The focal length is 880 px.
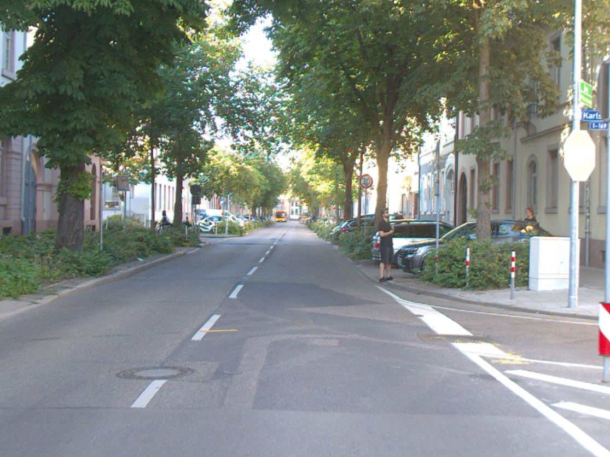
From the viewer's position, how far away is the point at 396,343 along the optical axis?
11.3 meters

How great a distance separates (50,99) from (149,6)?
328 centimetres

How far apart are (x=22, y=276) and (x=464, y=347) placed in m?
9.19

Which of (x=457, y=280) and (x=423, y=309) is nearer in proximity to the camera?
(x=423, y=309)

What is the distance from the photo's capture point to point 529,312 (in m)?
16.3

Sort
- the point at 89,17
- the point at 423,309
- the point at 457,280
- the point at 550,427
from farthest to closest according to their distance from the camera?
1. the point at 457,280
2. the point at 89,17
3. the point at 423,309
4. the point at 550,427

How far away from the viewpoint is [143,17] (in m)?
20.6

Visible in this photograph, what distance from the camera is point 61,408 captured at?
7.15 meters

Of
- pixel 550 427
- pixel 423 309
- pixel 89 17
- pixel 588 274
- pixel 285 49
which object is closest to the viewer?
pixel 550 427

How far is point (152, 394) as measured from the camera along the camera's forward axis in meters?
7.74

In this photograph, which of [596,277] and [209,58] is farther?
[209,58]

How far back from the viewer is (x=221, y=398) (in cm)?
743

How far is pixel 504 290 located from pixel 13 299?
1003 cm

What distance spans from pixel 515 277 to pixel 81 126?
1057 centimetres

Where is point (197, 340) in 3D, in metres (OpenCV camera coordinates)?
(-1.35, 1.35, 11.16)

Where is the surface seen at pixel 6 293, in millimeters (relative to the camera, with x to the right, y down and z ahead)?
(-5367, 1105, 15993)

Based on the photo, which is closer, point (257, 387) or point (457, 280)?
point (257, 387)

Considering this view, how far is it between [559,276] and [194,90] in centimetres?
2408

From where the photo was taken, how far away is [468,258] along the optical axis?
63.3 feet

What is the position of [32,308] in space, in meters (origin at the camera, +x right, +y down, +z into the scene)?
(-4.69, 1.31, 15.31)

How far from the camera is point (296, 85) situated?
31761mm

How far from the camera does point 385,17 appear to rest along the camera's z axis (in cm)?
2429

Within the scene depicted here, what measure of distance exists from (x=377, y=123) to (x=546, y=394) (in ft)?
96.9
